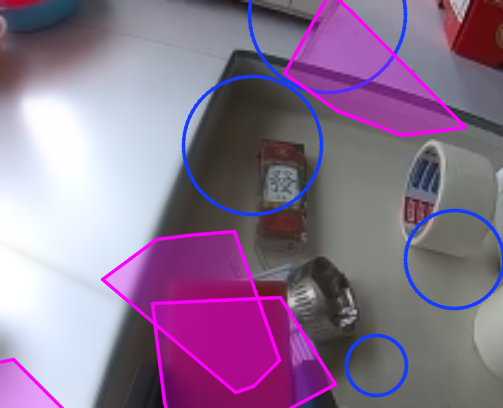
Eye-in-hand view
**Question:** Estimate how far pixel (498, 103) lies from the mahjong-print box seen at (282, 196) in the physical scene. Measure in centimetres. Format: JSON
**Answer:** {"estimate_cm": 23.7}

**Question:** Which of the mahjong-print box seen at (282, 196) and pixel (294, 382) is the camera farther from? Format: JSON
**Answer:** {"estimate": "mahjong-print box seen at (282, 196)"}

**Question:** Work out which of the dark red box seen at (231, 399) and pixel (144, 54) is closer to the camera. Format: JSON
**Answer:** {"estimate": "dark red box seen at (231, 399)"}

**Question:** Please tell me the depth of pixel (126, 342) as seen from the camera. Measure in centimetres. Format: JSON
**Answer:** {"estimate_cm": 15.4}

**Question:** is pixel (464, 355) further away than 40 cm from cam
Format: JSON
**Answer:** {"estimate": false}

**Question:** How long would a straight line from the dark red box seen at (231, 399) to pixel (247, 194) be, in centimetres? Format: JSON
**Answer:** {"estimate_cm": 13.7}

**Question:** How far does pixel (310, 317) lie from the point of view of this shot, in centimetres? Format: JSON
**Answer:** {"estimate_cm": 17.5}

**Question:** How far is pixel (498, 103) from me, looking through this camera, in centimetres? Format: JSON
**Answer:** {"estimate_cm": 33.9}

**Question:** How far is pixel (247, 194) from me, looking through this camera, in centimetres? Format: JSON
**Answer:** {"estimate_cm": 23.6}

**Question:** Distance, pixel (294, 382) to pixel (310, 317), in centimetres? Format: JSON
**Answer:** {"estimate_cm": 6.2}

